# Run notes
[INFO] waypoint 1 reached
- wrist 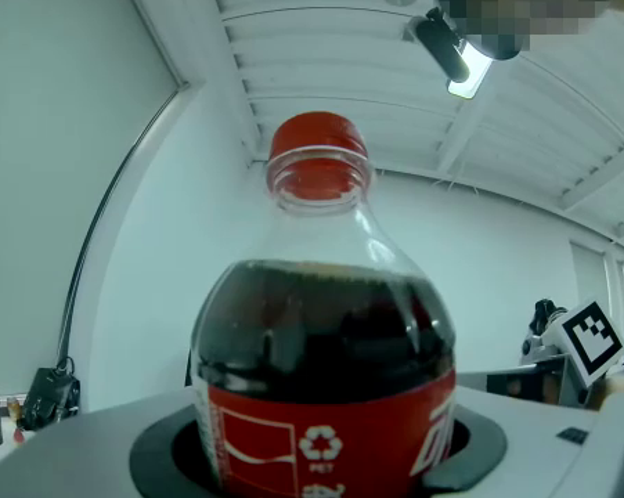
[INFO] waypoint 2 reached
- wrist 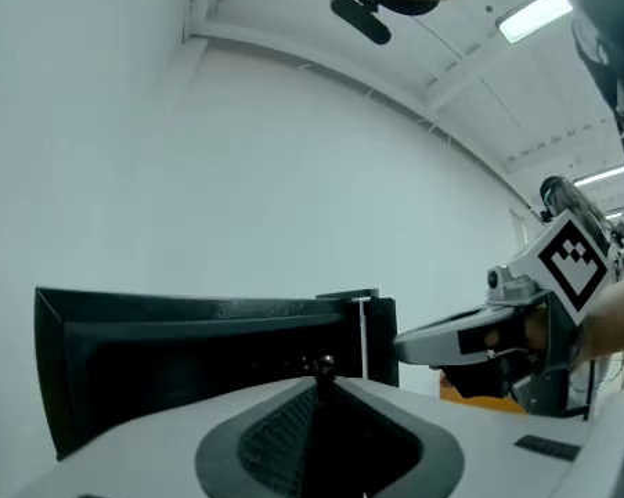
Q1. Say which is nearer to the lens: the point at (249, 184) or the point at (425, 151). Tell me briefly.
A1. Closer: the point at (249, 184)

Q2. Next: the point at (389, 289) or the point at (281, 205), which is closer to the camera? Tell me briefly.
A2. Should be the point at (281, 205).

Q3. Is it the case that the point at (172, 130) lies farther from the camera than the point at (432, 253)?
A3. No

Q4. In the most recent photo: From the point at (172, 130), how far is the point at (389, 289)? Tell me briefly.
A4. About 1.44 metres, straight-line.

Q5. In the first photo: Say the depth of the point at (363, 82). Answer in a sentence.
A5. Its depth is about 1.42 metres.

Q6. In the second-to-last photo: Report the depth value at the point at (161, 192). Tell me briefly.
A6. 1.09 metres.

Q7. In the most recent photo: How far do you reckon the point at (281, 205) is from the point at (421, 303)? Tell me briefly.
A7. 1.09 metres or so.

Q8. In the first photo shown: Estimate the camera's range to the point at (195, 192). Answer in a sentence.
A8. Its depth is about 1.39 metres.

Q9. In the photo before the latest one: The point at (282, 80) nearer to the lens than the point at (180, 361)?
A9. No

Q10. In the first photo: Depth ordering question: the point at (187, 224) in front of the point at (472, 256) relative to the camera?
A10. Yes

